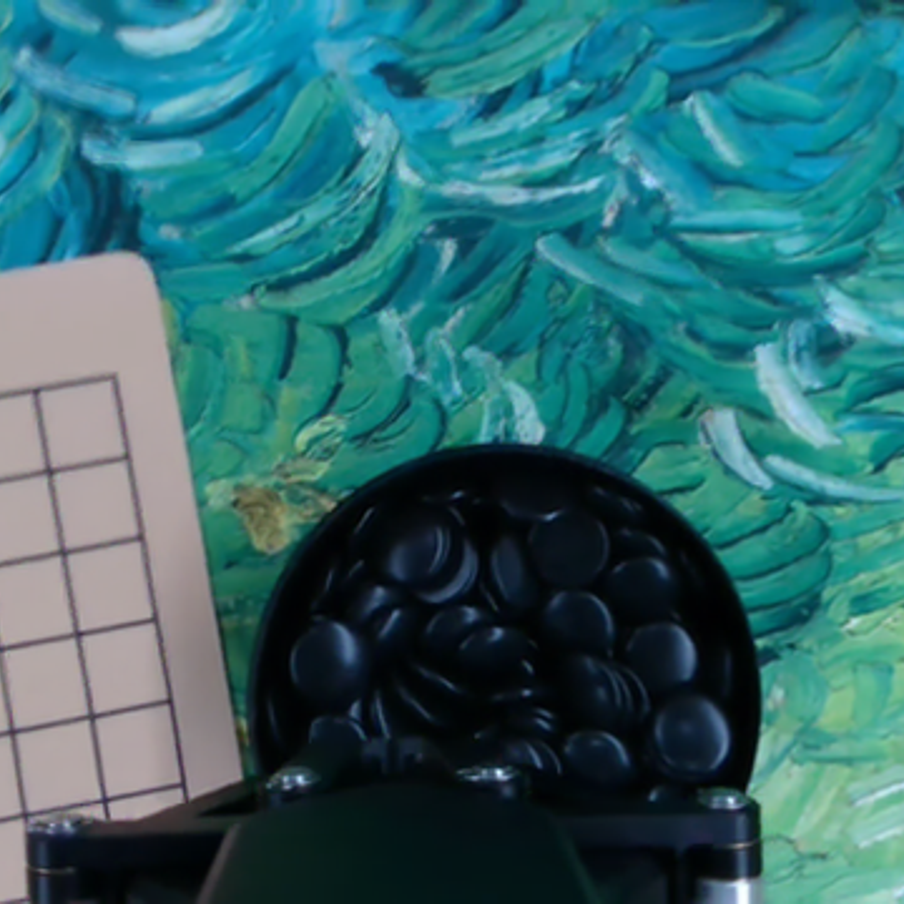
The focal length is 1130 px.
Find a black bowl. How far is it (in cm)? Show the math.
Pixel: (505, 618)
Endpoints: (271, 599), (750, 633)
Size in the image = √((750 - 271)² + (633 - 599)²) = 480 px
Physical size ≈ 12.4 cm
Distance = focal length × physical size / size in the image = 1130 × 12.4 / 480 = 29.2 cm
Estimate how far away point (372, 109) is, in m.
0.334
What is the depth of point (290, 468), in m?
0.333
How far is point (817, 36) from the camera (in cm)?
33.5
